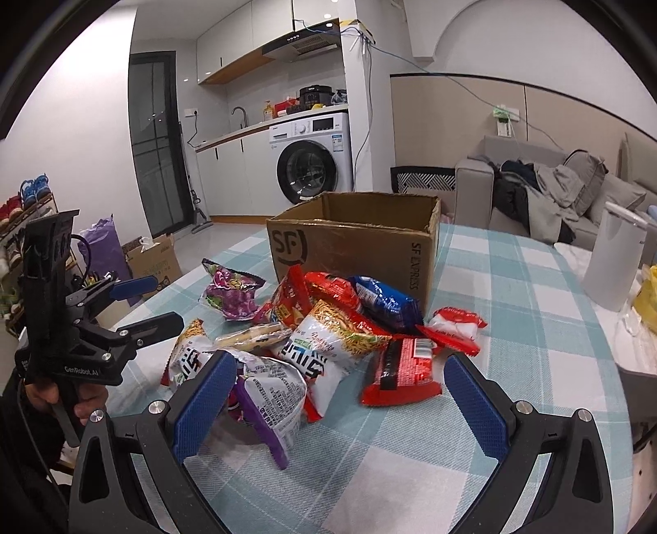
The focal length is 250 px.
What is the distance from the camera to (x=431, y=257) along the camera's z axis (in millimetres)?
231

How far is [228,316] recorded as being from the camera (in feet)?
0.908

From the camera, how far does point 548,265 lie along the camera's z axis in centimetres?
35.3

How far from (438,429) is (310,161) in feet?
6.276

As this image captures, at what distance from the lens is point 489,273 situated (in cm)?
34.7

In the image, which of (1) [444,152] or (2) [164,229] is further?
(2) [164,229]

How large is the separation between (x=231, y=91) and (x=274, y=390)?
374.7 centimetres

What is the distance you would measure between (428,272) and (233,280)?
0.738 ft

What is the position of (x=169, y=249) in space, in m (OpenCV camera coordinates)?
(-1.123, -0.234, 1.374)

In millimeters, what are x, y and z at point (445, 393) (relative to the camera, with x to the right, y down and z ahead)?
(90, 94, 189)

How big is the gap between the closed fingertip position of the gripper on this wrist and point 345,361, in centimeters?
7.2

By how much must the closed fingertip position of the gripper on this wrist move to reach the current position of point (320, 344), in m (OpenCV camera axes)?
(-0.016, 0.008, 0.055)

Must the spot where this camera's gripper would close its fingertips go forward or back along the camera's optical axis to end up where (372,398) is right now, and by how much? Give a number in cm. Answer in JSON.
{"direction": "forward", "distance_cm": 5.6}

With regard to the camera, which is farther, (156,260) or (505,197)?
(156,260)

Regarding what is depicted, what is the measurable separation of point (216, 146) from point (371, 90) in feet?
5.953

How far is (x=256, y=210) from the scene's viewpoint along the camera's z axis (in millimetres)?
2366

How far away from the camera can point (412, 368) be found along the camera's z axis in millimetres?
183

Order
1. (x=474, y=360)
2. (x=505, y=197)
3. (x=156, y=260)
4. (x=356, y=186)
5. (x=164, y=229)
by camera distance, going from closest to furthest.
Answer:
(x=474, y=360) → (x=505, y=197) → (x=156, y=260) → (x=356, y=186) → (x=164, y=229)

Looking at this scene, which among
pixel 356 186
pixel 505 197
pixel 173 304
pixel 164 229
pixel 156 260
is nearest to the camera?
pixel 173 304

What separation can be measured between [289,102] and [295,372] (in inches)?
103.30

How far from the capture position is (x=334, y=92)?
6.152 ft

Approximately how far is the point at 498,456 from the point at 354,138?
1.738 meters

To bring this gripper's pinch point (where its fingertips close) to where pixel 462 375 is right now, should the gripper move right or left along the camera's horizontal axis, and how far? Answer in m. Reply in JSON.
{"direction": "right", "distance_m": 0.047}

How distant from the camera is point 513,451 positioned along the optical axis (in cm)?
4.4

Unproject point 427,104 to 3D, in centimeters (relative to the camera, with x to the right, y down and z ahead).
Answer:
(72.9, -150.6, 162.2)

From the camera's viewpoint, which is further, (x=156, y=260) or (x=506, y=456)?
(x=156, y=260)

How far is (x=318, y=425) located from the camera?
17.7cm
